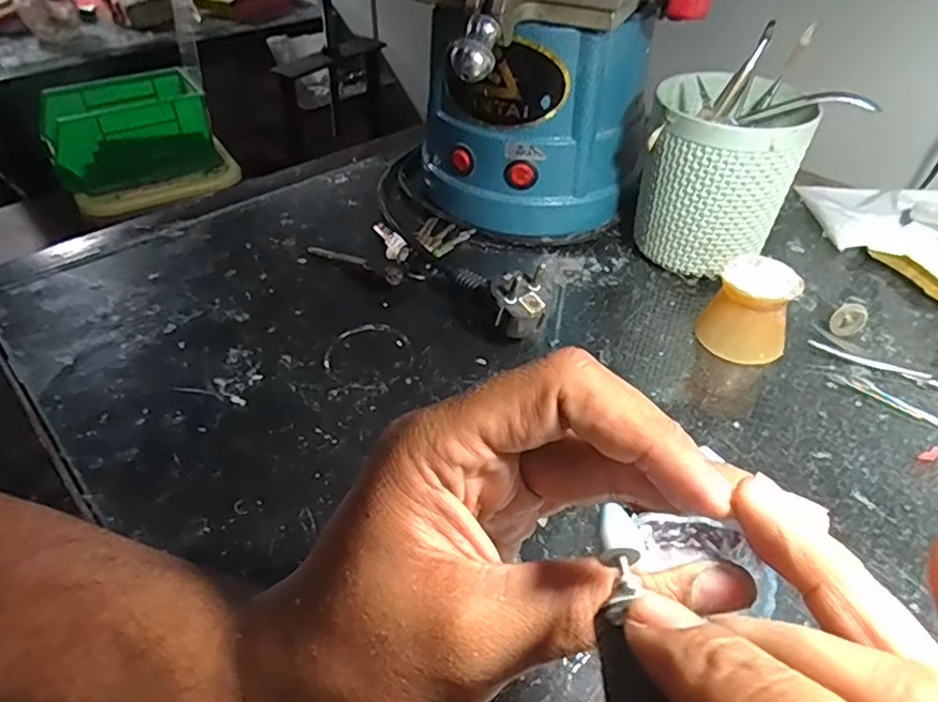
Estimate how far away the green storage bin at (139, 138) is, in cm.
73.5
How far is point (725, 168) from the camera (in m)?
0.385
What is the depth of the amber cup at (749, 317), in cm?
37.6
